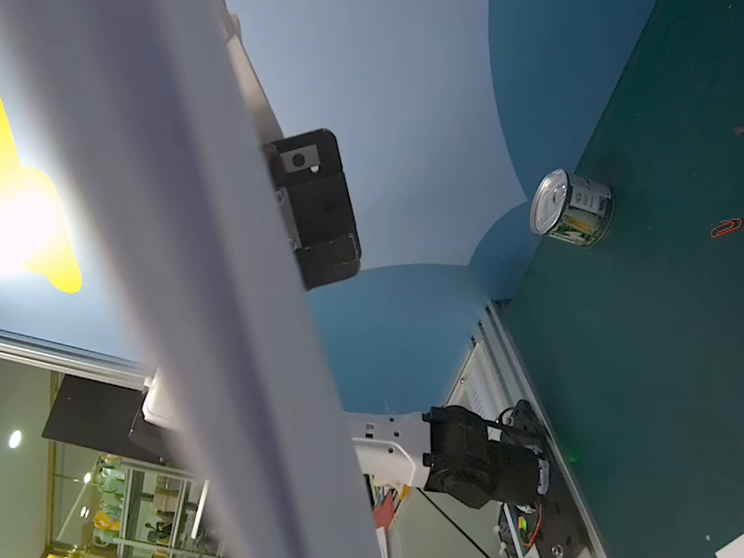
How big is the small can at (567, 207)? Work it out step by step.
Physical size ≈ 9.2 cm
Endpoints: (535, 196), (609, 221)
Size in the image = sqrt((609 - 535)^2 + (221 - 196)^2) = 78 px
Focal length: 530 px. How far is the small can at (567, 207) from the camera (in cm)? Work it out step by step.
Distance from the camera = focal length * physical size / size in the image = 530 * 9.2 / 78 = 62.5 cm
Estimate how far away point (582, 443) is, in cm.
57.0
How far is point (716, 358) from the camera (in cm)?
43.1
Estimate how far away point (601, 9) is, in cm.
64.9
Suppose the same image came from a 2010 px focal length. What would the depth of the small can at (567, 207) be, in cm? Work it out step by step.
Distance from the camera = focal length * physical size / size in the image = 2010 * 9.2 / 78 = 237.1 cm
